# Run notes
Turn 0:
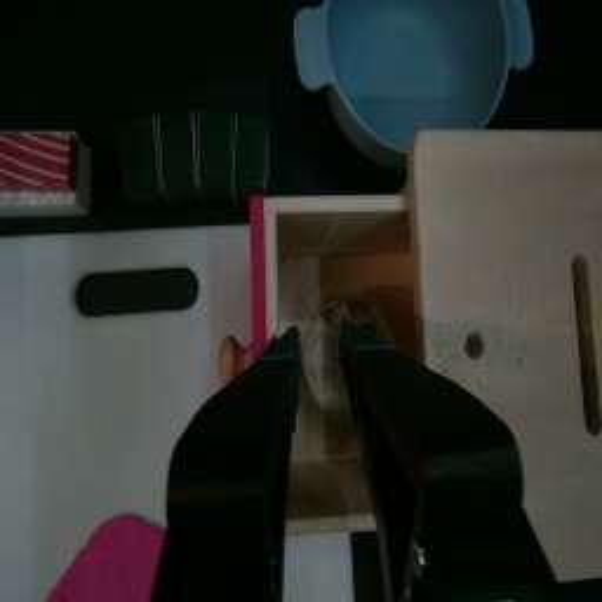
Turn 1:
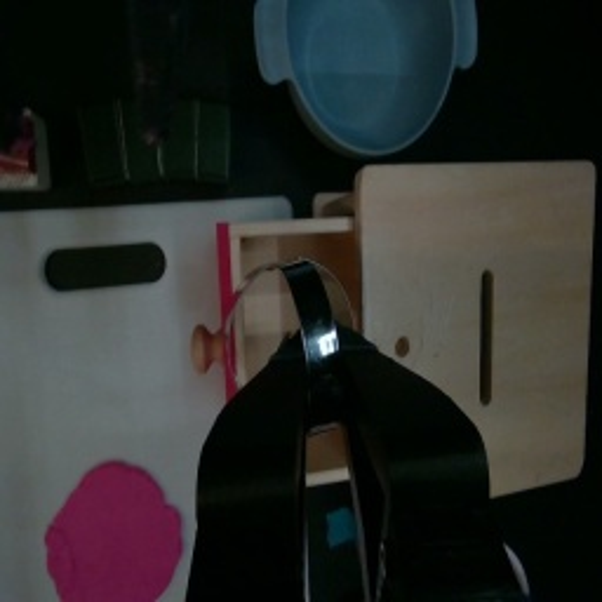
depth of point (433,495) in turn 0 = 70 millimetres
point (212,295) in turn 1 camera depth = 318 millimetres
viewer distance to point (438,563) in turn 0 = 66 millimetres
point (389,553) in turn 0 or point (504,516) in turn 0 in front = point (504,516) in turn 0
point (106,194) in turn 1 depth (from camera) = 299 millimetres
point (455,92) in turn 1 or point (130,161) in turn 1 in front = point (130,161) in turn 1
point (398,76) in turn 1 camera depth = 336 millimetres
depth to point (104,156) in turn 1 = 281 millimetres
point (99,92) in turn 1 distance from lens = 294 millimetres
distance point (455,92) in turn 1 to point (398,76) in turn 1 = 64 millimetres
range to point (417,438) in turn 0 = 74 millimetres
